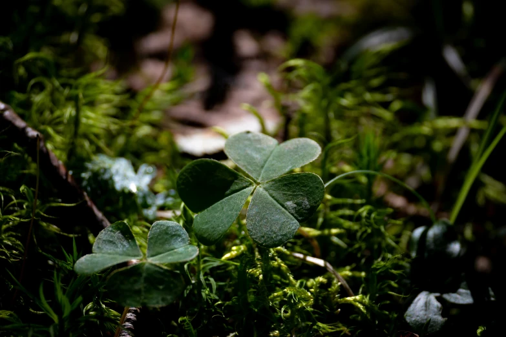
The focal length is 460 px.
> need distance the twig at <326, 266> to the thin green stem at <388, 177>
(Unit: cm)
Approx. 3 cm.
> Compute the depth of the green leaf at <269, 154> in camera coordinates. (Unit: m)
Approx. 0.11 m.
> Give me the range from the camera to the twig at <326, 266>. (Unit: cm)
Approx. 11 cm.
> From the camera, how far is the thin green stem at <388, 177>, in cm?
Approx. 11 cm.
